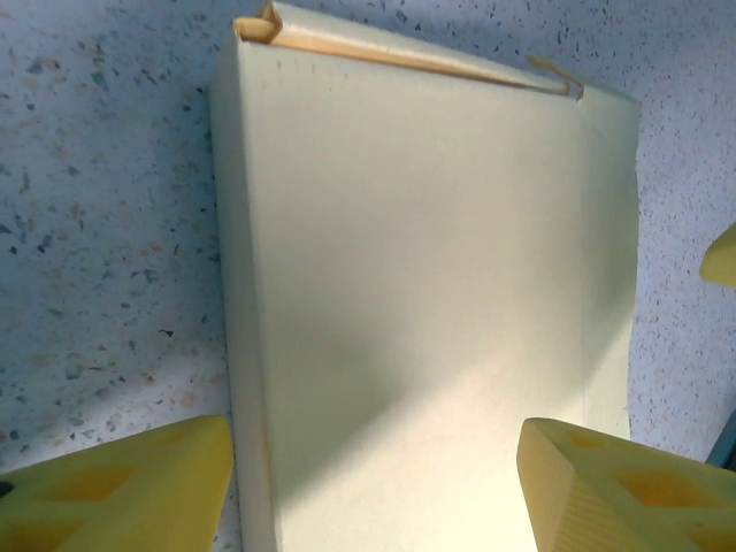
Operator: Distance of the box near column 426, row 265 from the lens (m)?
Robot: 0.107 meters
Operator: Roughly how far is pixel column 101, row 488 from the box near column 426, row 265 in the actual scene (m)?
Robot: 0.076 meters
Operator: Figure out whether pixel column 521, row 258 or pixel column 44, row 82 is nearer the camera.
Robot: pixel column 44, row 82
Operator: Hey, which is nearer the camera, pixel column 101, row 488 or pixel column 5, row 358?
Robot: pixel column 101, row 488
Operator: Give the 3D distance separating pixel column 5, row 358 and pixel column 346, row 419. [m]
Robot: 0.075 meters
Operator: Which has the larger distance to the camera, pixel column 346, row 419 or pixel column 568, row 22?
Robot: pixel column 568, row 22
